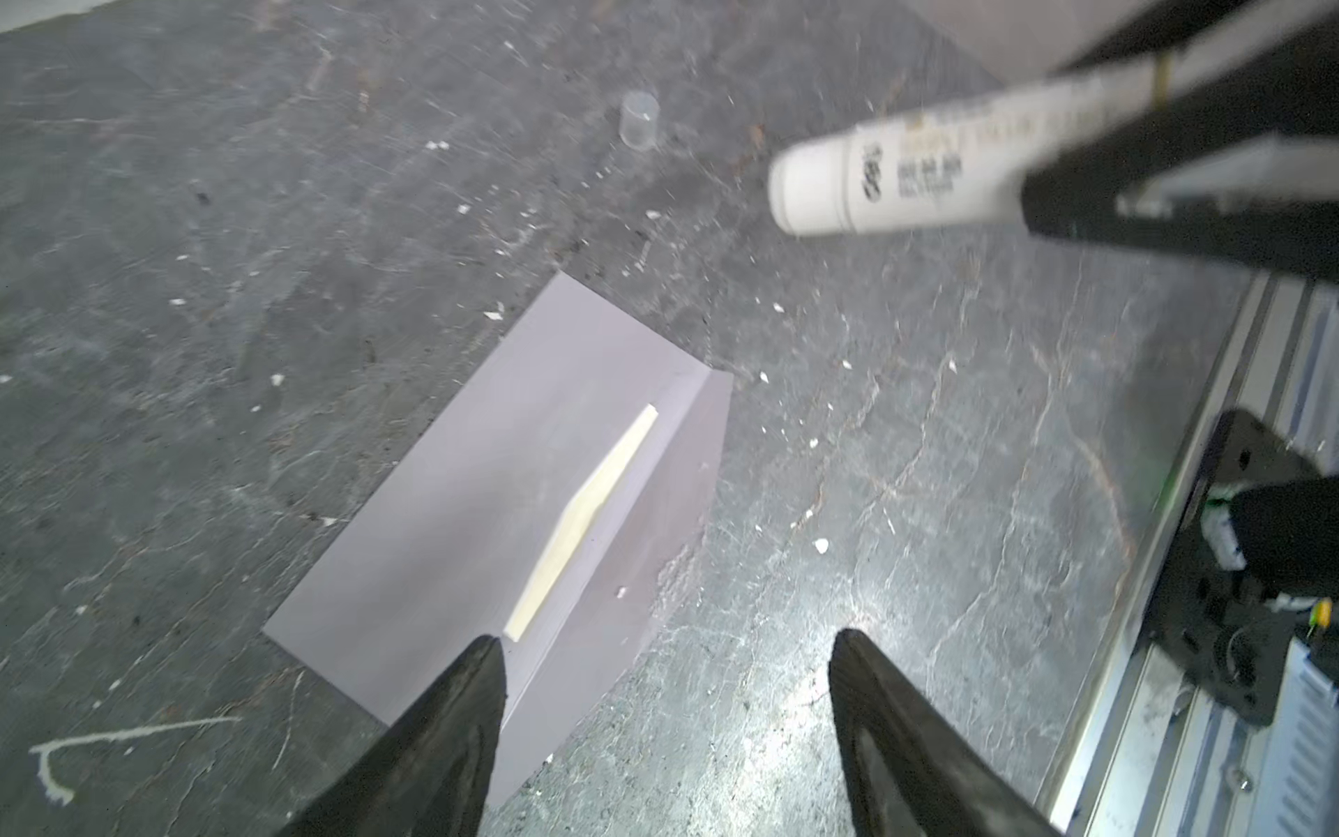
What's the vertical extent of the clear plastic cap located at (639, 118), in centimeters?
2.2 cm
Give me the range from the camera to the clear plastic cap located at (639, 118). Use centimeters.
32.7 cm
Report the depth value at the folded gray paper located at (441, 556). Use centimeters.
22.6 cm
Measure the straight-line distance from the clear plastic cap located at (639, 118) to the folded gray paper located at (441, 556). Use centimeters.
28.7 cm
